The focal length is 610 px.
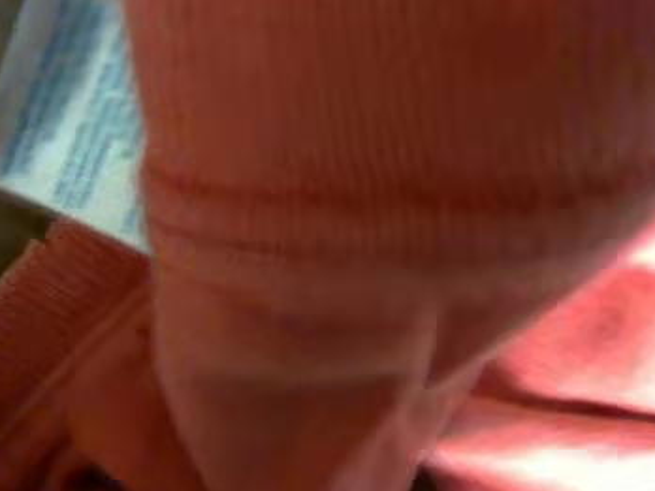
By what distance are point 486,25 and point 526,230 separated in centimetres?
2.7

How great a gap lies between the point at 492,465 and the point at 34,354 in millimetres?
81

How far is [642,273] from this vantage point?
0.368 ft

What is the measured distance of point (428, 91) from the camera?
0.071 meters

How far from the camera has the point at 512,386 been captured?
0.110 m

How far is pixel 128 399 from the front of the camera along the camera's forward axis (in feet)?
0.261

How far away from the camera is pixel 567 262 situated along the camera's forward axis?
8.8cm

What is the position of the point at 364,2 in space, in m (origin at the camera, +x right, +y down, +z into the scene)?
(0.004, -0.026, 0.067)

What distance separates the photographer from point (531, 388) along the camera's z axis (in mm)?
111

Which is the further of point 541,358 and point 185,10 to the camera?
point 541,358

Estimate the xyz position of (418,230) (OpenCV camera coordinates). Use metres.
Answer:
(0.011, -0.002, 0.075)

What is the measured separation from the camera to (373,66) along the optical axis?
6.9 centimetres

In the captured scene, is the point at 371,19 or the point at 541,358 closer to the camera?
the point at 371,19

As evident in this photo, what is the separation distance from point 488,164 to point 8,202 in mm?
59

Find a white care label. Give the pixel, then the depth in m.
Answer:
(74, 87), 0.070 m

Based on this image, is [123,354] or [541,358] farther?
[541,358]

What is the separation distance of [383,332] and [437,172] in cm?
2.1

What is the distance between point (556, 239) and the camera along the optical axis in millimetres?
85
